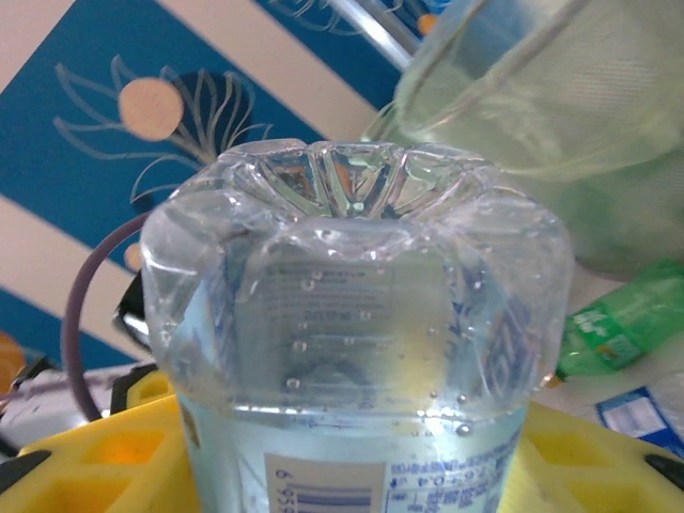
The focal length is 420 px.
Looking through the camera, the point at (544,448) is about 2.8 inches away.
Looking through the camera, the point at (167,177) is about 28.9 inches away.
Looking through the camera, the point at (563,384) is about 16.6 inches away.
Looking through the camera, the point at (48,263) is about 27.2 inches away.
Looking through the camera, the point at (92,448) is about 2.6 inches away.
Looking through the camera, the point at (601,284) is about 18.5 inches away.
